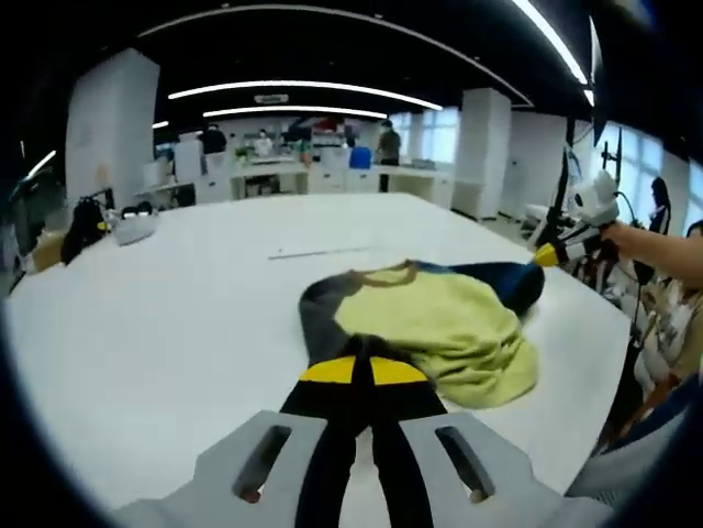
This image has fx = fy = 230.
Who is nearer to the camera, the spot at pixel x=256, y=376 or the spot at pixel x=354, y=173?
=> The spot at pixel x=256, y=376 is closest.
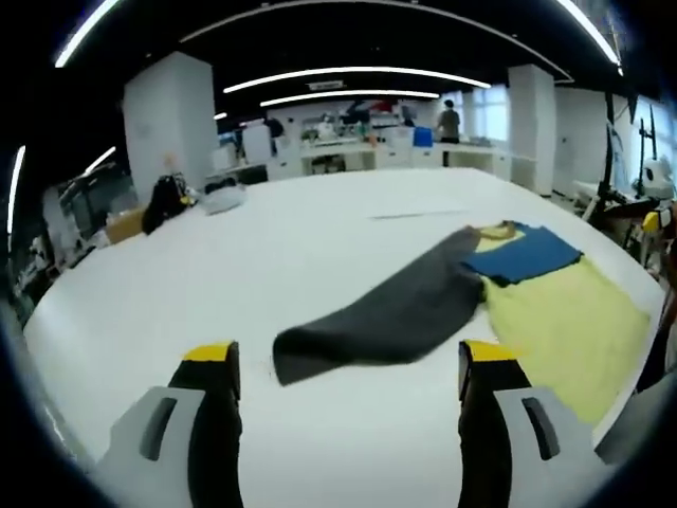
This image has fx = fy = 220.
Who is nearer to the camera, the spot at pixel x=254, y=366 or the spot at pixel x=360, y=126?
=> The spot at pixel x=254, y=366 is closest.
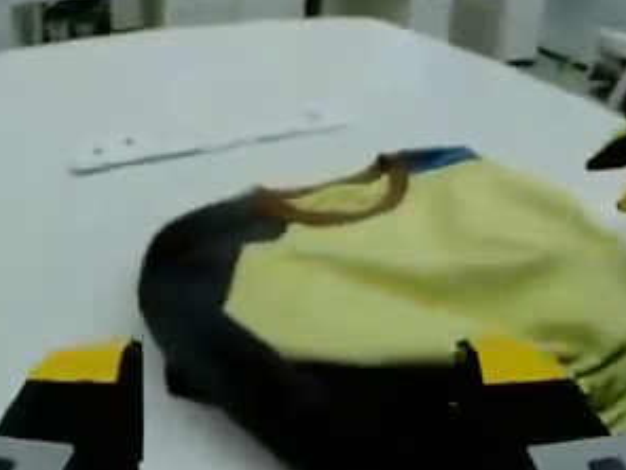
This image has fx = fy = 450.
Who is nearer to the camera, the spot at pixel x=11, y=75 or the spot at pixel x=580, y=373?
=> The spot at pixel x=580, y=373 is closest.
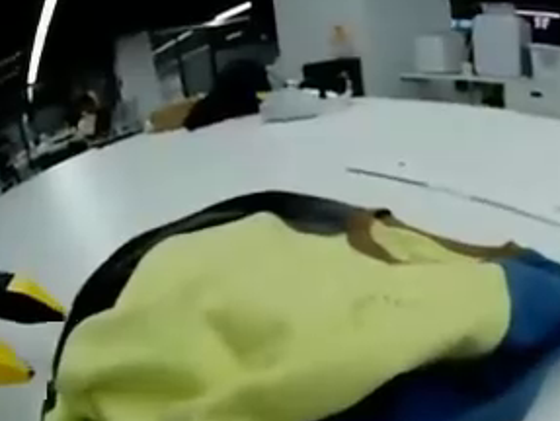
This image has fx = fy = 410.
Who is nearer to the camera, the spot at pixel x=525, y=215 or the spot at pixel x=0, y=416?
=> The spot at pixel x=0, y=416 is closest.
